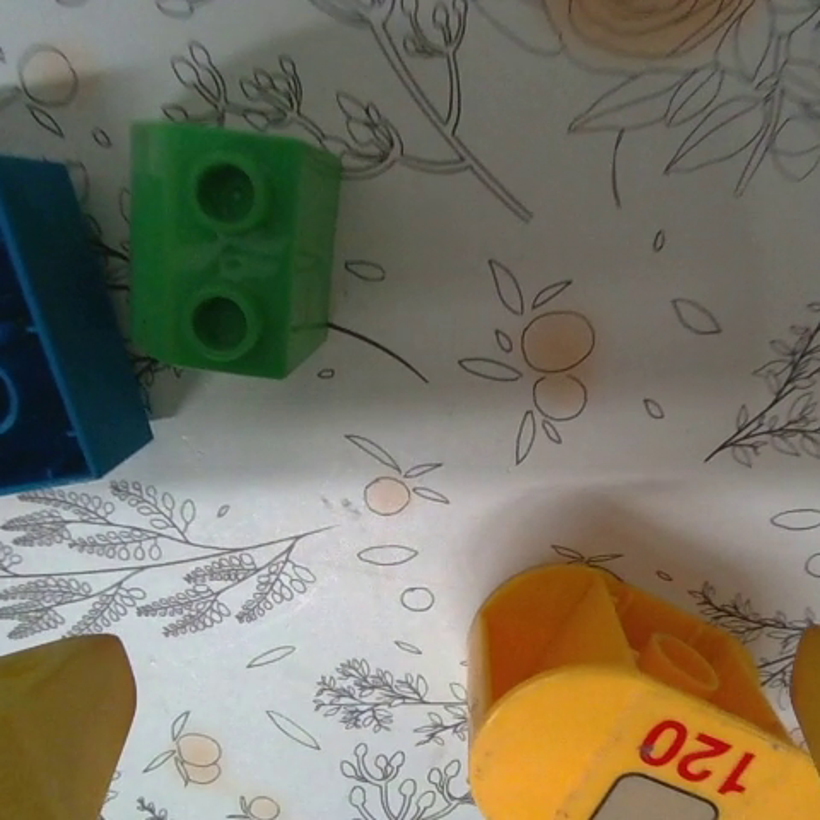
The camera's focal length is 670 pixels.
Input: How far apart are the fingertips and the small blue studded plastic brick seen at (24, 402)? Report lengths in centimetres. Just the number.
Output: 7.6
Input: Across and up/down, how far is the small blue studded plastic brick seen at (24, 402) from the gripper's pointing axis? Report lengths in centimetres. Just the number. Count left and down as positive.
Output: (+6.6, -3.0)
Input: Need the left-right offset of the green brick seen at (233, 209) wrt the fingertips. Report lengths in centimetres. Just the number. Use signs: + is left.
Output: +2.9
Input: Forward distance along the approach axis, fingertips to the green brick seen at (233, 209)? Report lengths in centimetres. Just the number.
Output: 1.7
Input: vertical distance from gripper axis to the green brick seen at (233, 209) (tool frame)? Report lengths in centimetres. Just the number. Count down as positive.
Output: -5.9
